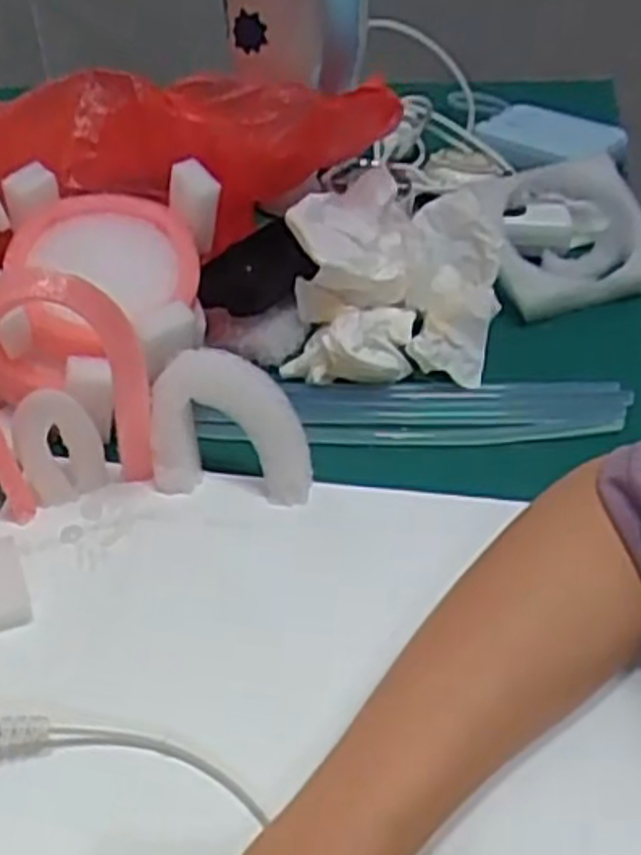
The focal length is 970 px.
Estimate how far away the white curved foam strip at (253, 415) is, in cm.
45.6
